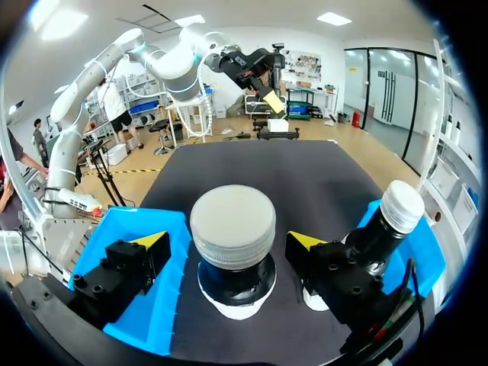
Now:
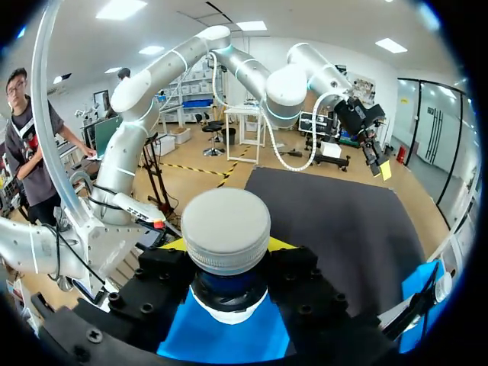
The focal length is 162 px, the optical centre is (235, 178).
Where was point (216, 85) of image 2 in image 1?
[160, 85]
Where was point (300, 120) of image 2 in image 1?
[246, 104]
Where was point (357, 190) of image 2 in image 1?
[285, 145]
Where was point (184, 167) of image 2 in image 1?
[138, 170]
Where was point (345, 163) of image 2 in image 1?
[295, 135]
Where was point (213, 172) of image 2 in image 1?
hidden
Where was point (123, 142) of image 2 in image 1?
[62, 147]
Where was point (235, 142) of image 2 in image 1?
[183, 137]
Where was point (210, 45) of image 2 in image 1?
[125, 48]
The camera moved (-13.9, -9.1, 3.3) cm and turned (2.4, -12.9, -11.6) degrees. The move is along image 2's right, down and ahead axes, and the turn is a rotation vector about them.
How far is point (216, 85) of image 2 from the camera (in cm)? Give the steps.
In image 1: (160, 85)
Lens distortion: too large to triangulate
Depth by eye ≈ 347.0 cm
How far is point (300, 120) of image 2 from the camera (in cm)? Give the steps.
In image 1: (246, 104)
Lens distortion: too large to triangulate
Depth by eye ≈ 330.0 cm
